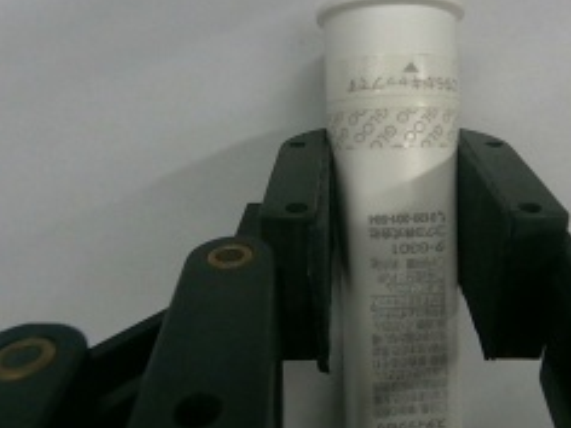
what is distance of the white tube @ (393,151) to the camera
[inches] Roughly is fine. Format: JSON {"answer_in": 3}
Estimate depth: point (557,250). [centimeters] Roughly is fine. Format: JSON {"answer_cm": 7}
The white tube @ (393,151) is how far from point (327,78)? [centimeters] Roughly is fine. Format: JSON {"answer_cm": 2}
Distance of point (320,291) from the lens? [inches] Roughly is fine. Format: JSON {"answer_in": 3}
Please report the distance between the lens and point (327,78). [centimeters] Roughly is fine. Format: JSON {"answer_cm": 9}
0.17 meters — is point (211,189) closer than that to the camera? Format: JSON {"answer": true}
